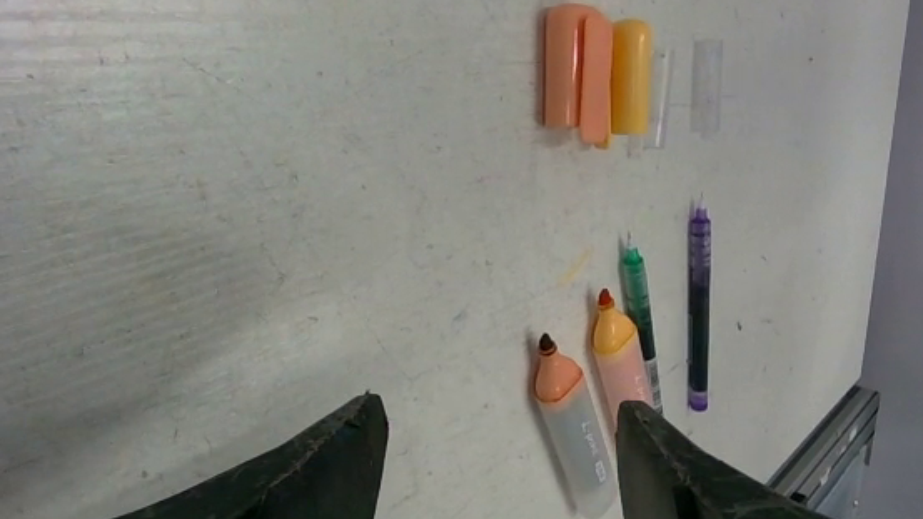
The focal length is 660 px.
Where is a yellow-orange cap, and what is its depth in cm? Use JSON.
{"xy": [631, 79], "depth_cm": 23.5}
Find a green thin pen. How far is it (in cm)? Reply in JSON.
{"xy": [640, 314], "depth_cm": 29.7}
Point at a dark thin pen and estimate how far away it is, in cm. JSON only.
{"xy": [698, 309], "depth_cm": 34.4}
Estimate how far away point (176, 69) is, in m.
0.145
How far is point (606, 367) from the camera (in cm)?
28.4
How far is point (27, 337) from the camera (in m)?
0.135
